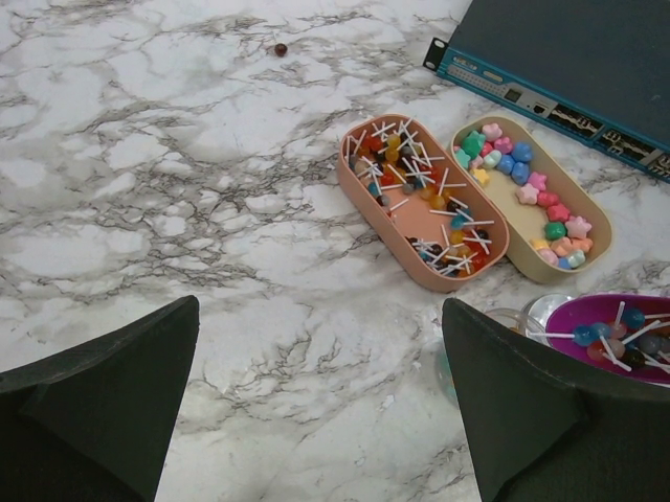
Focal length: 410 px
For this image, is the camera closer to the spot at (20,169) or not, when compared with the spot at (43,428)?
Nope
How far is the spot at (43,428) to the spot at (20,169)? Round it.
0.43 metres
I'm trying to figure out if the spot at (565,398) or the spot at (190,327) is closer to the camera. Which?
The spot at (565,398)
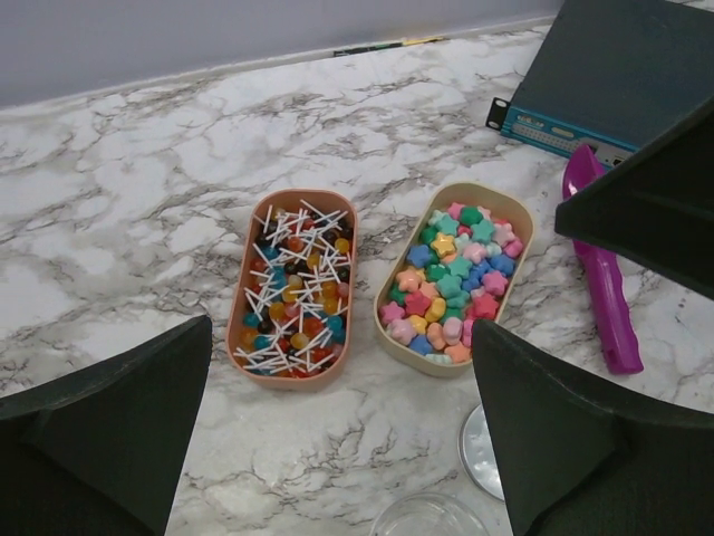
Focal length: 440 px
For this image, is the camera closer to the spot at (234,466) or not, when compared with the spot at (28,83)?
Yep
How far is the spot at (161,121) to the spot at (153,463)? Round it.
0.53 metres
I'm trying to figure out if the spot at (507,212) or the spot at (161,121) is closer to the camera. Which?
The spot at (507,212)
